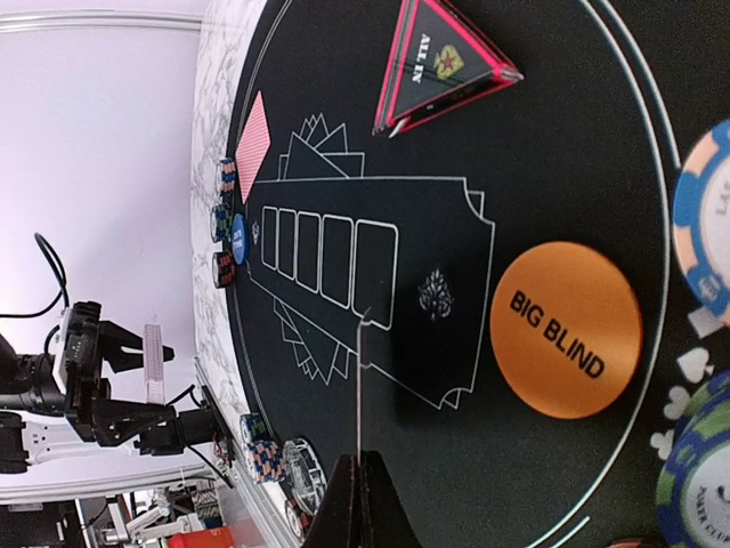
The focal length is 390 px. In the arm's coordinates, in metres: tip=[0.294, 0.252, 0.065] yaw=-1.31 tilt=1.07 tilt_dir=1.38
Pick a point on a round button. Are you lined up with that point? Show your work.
Round button: pixel (566, 314)
Where the gripper would land if it went straight down: (493, 418)
Offset right in the picture: about 0.027 m
Offset up in the picture: about 0.039 m
Picture right, in the arm's axes = (cos(yaw), sin(yaw)) = (cos(-1.31), sin(-1.31)) = (0.258, -0.966)
Picture up, in the arm's axes = (-sin(yaw), cos(yaw)) = (0.966, 0.258)
Move = offset right * picture right + offset up * picture up = 0.027 * (0.258, -0.966) + 0.039 * (0.966, 0.258) = (0.045, -0.016) m
New position = tip + move = (0.294, 0.252) + (0.045, -0.016) = (0.339, 0.236) m
Distance to move = sqrt(0.045^2 + (-0.016)^2) = 0.048 m
Lined up (within 0.02 m)? 0.048 >= 0.02, so no
